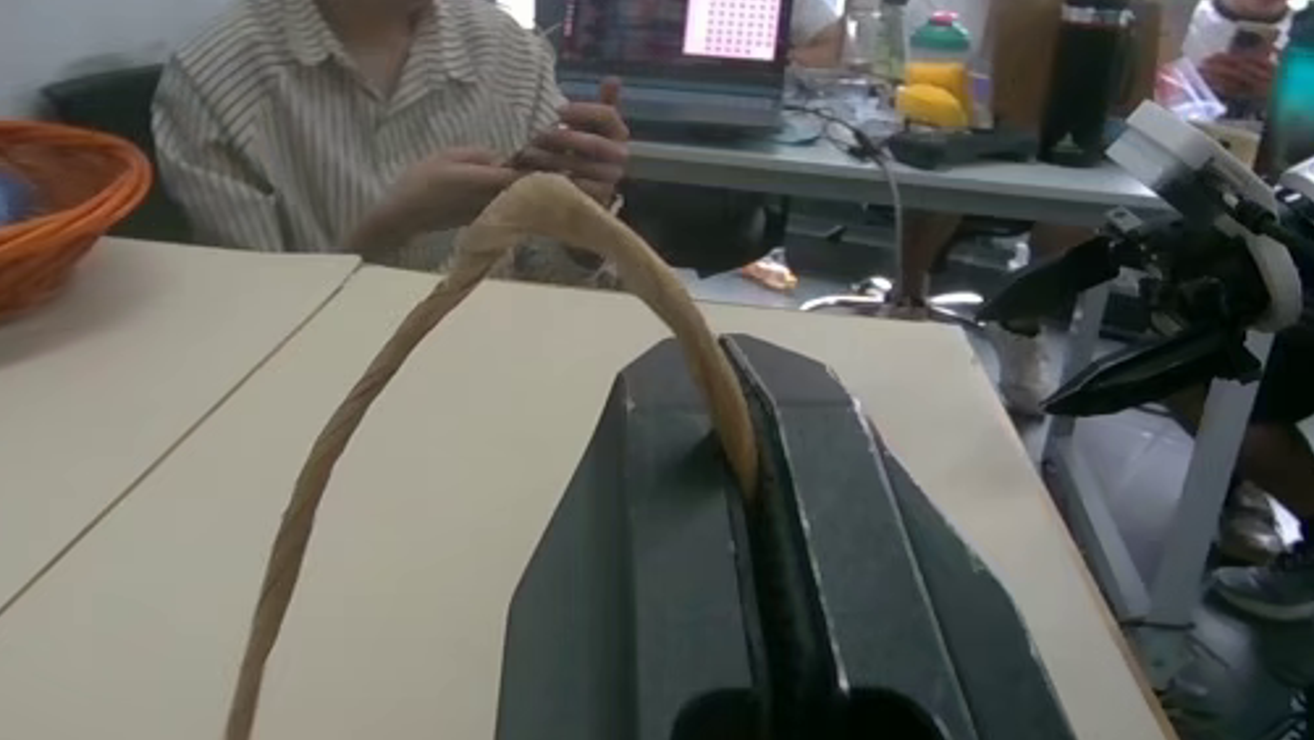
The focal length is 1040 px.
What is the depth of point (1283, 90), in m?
1.089
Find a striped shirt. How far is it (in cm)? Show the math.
Location: (276, 143)
Edges: (169, 187), (495, 7)
Span in pixels = sqrt((495 - 169)^2 + (187 - 7)^2) = 372 px
Real span ≈ 36.4 cm
Distance from the camera = focal length * real span / span in pixels = 1040 * 36.4 / 372 = 101.8 cm
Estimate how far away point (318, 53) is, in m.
0.940
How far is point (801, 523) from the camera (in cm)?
6.6
